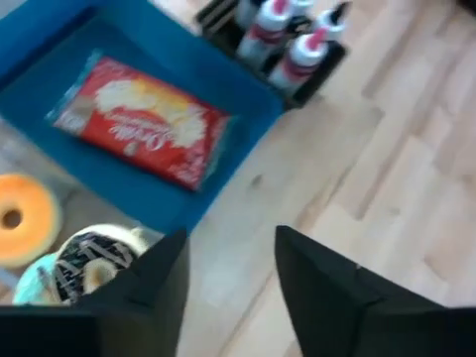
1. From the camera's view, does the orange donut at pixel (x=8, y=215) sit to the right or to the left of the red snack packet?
left
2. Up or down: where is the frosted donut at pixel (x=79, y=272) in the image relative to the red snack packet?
down
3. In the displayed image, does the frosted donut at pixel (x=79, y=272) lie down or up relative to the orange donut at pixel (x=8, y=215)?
down
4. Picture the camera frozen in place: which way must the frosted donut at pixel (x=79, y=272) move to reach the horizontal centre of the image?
right
